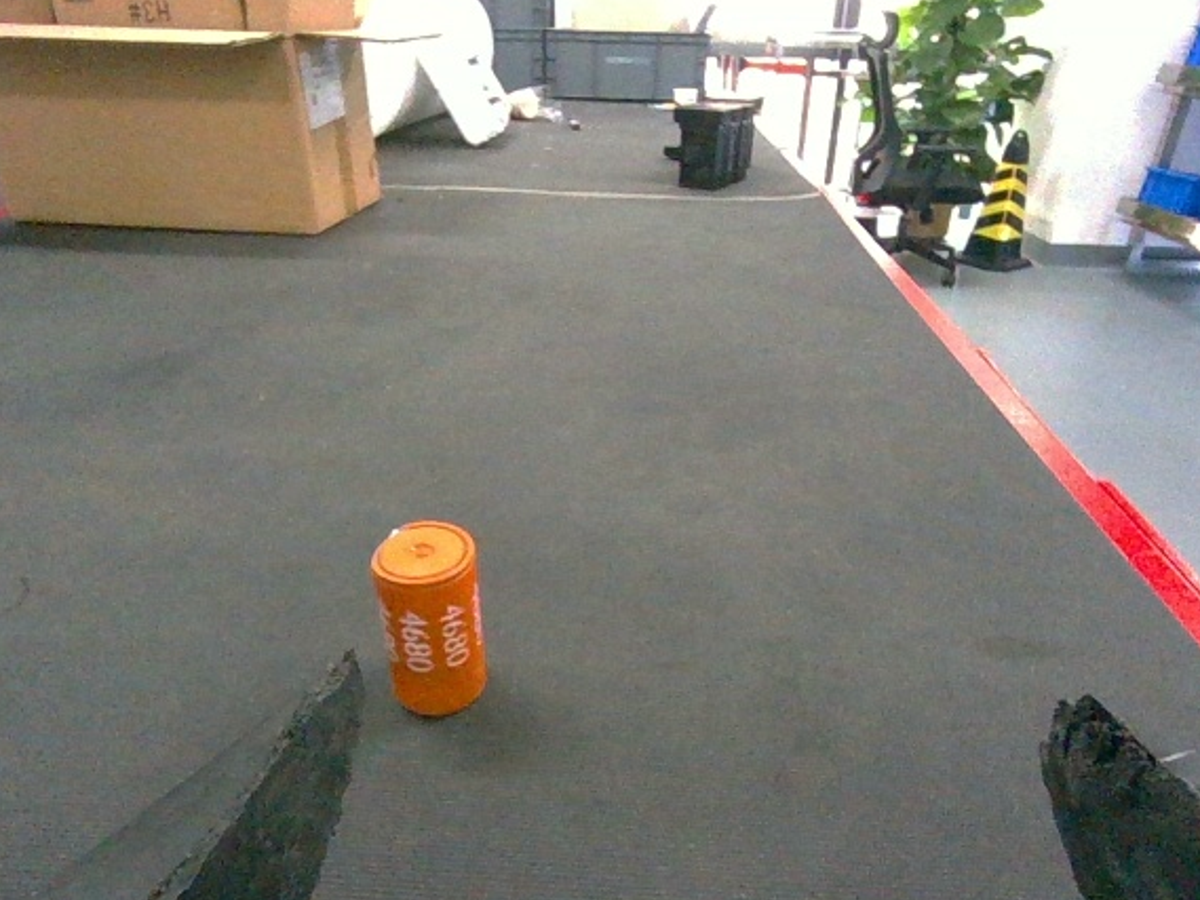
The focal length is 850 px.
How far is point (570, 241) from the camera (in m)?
1.170
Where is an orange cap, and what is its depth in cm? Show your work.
Position in the image: (427, 618)
Edges: (420, 521), (437, 718)
Size in pixels = sqrt((437 - 420)^2 + (718 - 521)^2) = 198 px
Real size: about 9.2 cm
Distance from the camera = focal length * real size / size in pixels = 850 * 9.2 / 198 = 39.5 cm
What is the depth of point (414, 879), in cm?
32.4
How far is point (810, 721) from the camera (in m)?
0.396
